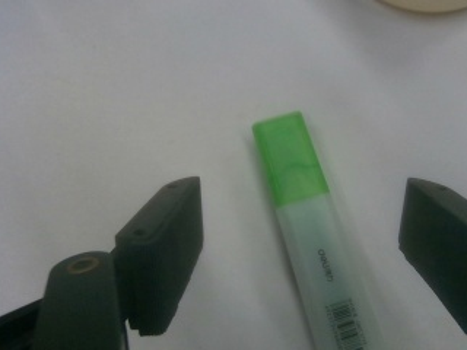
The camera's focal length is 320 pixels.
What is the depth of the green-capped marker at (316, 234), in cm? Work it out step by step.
Physical size ~ 2.5 cm
Edges: (285, 244), (342, 227)
Size in the image = sqrt((342 - 285)**2 + (244 - 227)**2) = 59 px
Distance from the camera = focal length * physical size / size in the image = 320 * 2.5 / 59 = 13.6 cm
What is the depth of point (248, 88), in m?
0.165
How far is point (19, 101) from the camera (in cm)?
16.4
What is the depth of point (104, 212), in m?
0.147
